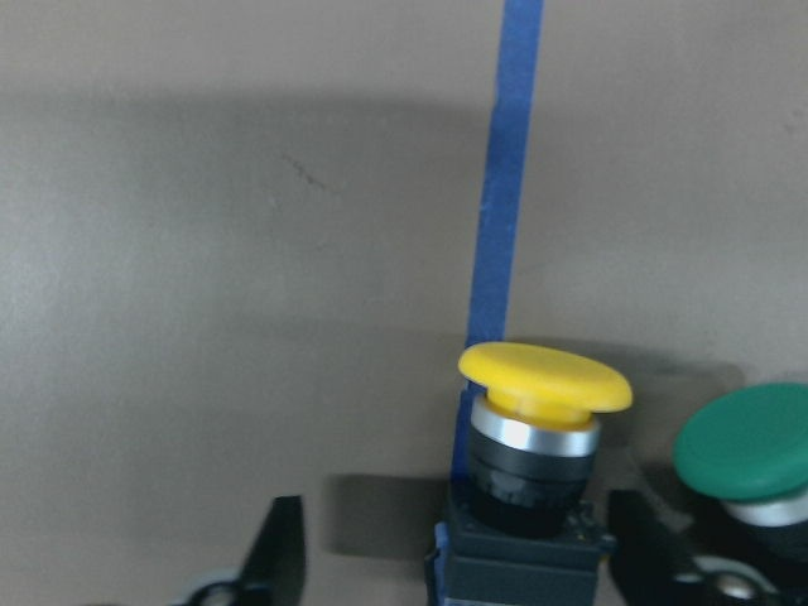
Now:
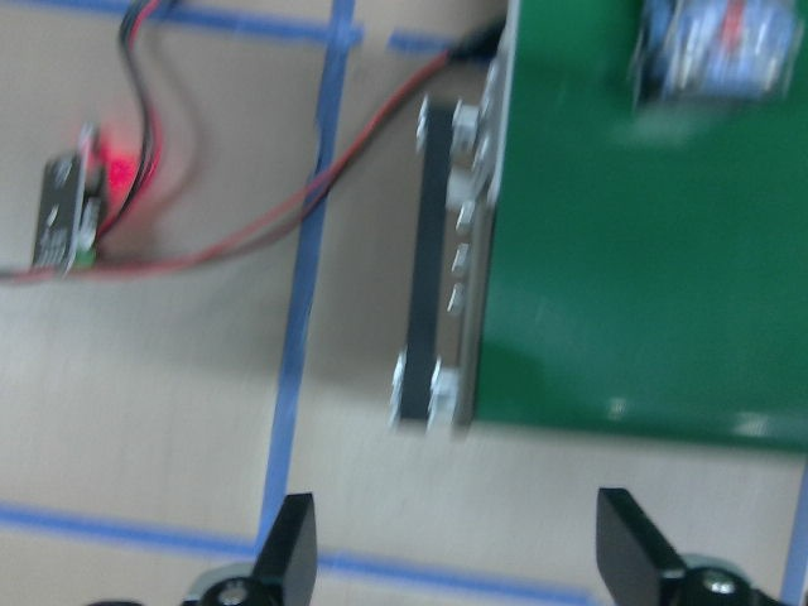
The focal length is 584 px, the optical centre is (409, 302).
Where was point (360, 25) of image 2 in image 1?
out of view
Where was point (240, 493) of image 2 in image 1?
out of view
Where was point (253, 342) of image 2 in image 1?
out of view
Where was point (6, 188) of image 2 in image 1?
out of view
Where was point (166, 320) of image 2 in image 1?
out of view
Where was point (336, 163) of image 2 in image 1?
out of view
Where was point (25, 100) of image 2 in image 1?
out of view
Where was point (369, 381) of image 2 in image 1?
out of view
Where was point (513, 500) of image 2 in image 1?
out of view
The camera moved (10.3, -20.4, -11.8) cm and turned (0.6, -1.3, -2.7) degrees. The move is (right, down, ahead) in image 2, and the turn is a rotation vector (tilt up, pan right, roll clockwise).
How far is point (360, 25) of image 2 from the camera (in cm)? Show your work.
Same point in image 1: out of view, so can't triangulate
Depth by eye ~ 26.0 cm
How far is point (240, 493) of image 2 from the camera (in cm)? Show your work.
Same point in image 1: out of view, so can't triangulate
Depth by eye ~ 27.0 cm
